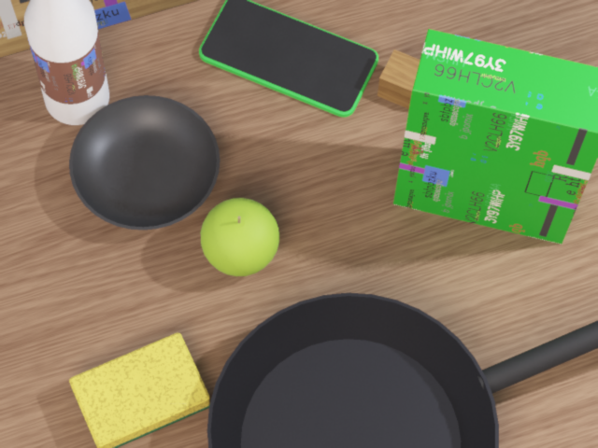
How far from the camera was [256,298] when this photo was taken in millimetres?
1426

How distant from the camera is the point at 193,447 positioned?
53.93 inches

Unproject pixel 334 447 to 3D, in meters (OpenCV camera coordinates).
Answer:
(0.030, 0.189, 1.368)

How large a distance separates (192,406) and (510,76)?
1.249 ft

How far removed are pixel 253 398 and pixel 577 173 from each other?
33.3 centimetres

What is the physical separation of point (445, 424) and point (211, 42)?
42.4cm

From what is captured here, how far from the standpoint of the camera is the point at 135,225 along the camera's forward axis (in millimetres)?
1430

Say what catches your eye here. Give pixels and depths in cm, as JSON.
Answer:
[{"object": "phone", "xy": [289, 56], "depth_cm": 151.8}, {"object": "box", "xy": [499, 136], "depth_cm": 130.3}]

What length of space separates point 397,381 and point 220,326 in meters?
0.162

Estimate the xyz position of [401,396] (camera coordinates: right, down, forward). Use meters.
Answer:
(0.087, 0.147, 1.387)

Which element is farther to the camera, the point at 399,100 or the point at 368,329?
the point at 399,100

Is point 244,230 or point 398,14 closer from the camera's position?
point 244,230

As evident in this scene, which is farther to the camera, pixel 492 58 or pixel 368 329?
pixel 368 329

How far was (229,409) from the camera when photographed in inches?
53.47

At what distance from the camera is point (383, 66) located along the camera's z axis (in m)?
1.524

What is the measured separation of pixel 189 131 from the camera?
147.7 cm

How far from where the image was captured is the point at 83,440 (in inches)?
53.96

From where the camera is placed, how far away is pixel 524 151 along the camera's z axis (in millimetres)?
1315
